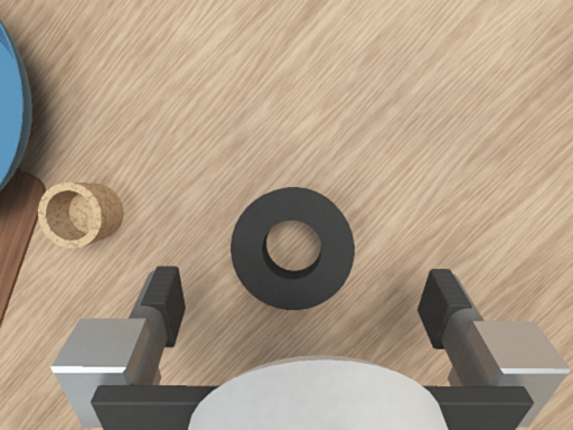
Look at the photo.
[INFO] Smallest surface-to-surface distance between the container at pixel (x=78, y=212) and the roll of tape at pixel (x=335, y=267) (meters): 0.070
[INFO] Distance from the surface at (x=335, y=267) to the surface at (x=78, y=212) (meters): 0.153
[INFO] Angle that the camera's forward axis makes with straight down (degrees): 7
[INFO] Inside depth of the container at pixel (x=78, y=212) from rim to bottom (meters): 0.018
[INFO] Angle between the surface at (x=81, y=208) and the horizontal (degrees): 0
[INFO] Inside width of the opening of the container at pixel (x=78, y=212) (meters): 0.027
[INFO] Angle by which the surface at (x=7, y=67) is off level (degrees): 0
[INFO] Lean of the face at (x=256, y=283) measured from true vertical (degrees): 90
